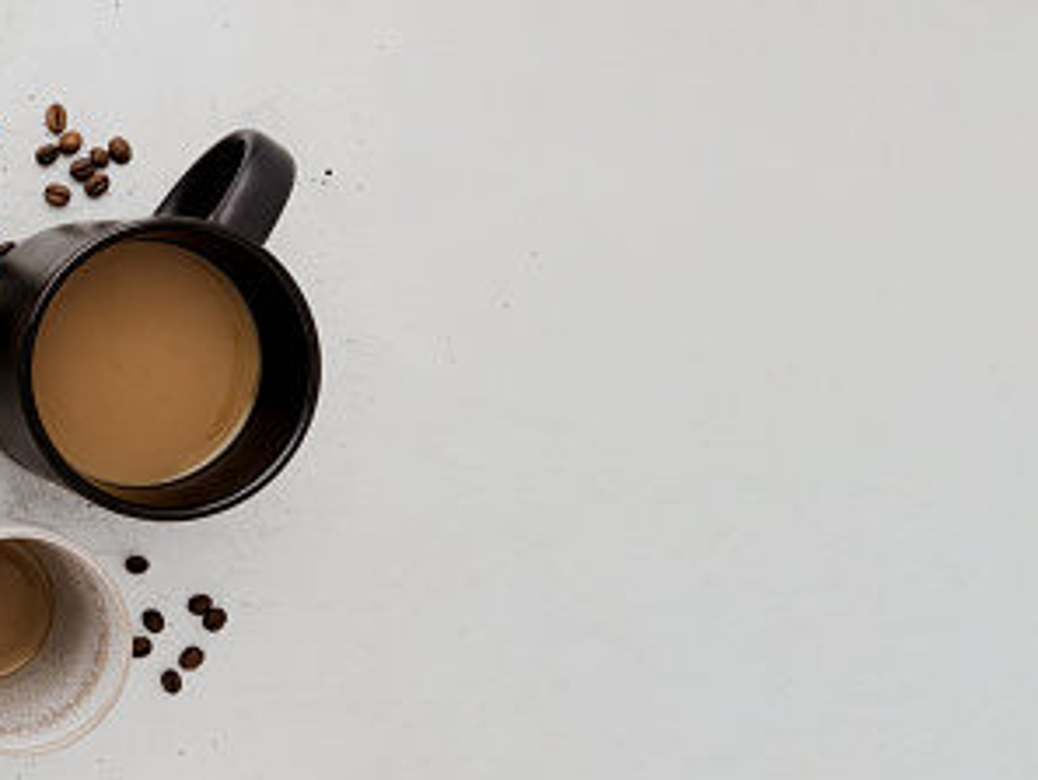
nearer to lens (the black mug @ x=225, y=246 / pixel x=882, y=592)	The black mug @ x=225, y=246.
pixel x=546, y=529 camera range	830 mm.
depth to pixel x=959, y=606	868 mm.
est. distance the black mug @ x=225, y=246 to pixel x=959, y=606	385 mm.
